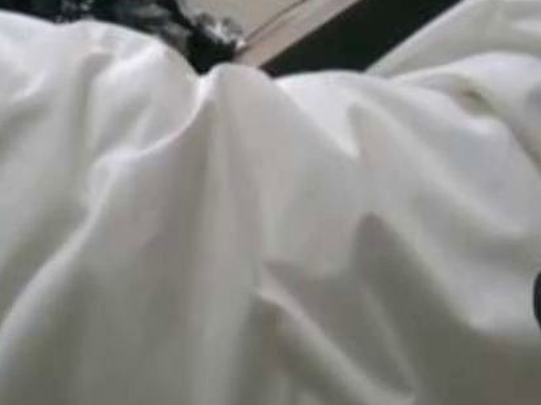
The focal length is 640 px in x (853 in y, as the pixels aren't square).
### Work out how far pixel 509,180 is from pixel 108,222.
A. 20cm
B. 10cm
A

### i need the depth for pixel 300,153
A. 32cm
B. 66cm
A

### How far is pixel 108,222 from where the picture was taken?
A. 16cm
B. 83cm
C. 48cm
D. 27cm
D

### What's the camera-distance offset of pixel 469,16 beyond pixel 493,163?
A. 5cm
B. 14cm
C. 9cm
A

### Tell me how far into the scene pixel 102,258 sits, measured from the camera.
A. 46cm
B. 9cm
C. 27cm
D. 16cm
C

### What depth would a depth sensor at the camera report for pixel 415,240?
A. 7cm
B. 3cm
C. 15cm
D. 31cm
D

### What is the depth value of pixel 509,180?
A. 33cm
B. 56cm
A

